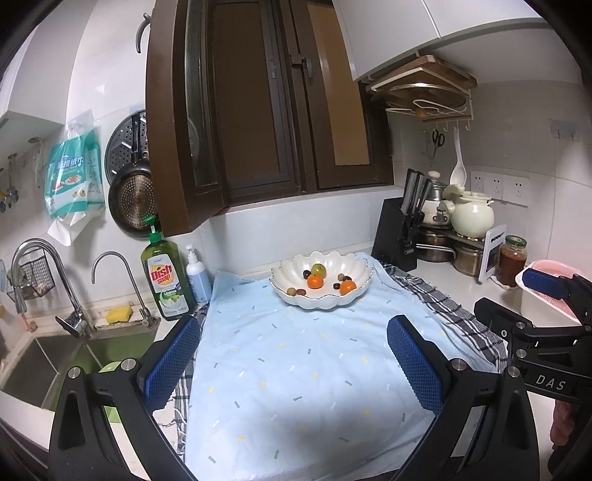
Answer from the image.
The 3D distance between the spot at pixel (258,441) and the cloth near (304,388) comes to 12.5 cm.
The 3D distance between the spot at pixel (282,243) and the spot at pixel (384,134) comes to 61.7 cm.
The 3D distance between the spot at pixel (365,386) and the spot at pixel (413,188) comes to 51.7 cm.
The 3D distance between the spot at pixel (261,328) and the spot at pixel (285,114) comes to 73.0 cm.
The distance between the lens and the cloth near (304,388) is 33.8 cm.
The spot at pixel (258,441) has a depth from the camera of 24.3 cm.
